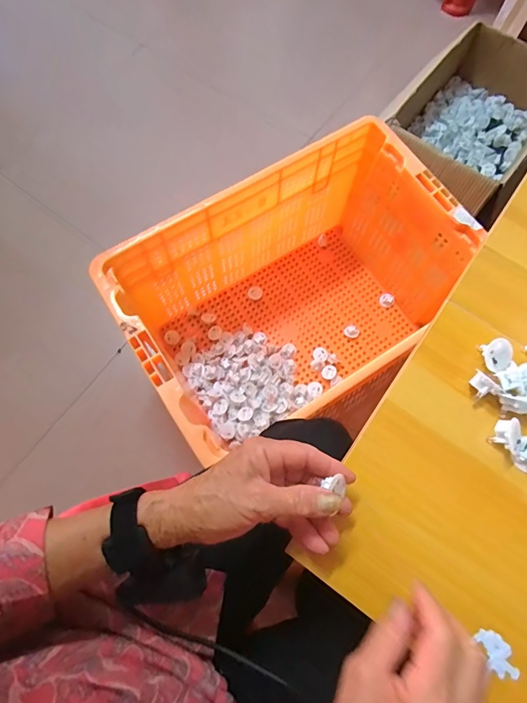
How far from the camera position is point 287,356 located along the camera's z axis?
909 mm

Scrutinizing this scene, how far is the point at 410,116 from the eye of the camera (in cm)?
106.5

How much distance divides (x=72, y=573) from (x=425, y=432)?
325mm

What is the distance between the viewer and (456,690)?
24.0 cm

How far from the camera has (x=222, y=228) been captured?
76.2 centimetres

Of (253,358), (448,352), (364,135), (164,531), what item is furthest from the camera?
(253,358)

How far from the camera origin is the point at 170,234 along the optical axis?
698mm

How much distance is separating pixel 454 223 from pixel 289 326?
398 millimetres

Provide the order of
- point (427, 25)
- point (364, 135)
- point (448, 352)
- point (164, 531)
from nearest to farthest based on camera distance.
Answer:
point (164, 531) → point (448, 352) → point (364, 135) → point (427, 25)

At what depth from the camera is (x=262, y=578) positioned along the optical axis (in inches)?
17.65

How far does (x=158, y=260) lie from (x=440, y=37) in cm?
121.4

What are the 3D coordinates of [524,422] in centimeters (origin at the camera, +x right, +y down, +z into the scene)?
(24.8, 6.7, 38.9)

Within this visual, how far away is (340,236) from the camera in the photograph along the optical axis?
102.3 centimetres

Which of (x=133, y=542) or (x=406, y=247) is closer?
(x=133, y=542)

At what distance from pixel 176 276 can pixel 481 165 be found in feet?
2.81

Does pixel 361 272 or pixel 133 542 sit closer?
pixel 133 542

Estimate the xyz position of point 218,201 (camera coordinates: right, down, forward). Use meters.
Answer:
(-0.078, -0.258, 0.704)

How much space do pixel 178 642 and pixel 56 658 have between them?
0.391ft

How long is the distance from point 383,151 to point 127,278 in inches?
20.39

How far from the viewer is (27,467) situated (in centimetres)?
86.8

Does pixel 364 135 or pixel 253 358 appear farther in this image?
pixel 253 358

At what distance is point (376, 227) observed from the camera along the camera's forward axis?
0.88 metres

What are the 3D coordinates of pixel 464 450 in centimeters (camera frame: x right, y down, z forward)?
(19.1, 9.4, 38.8)
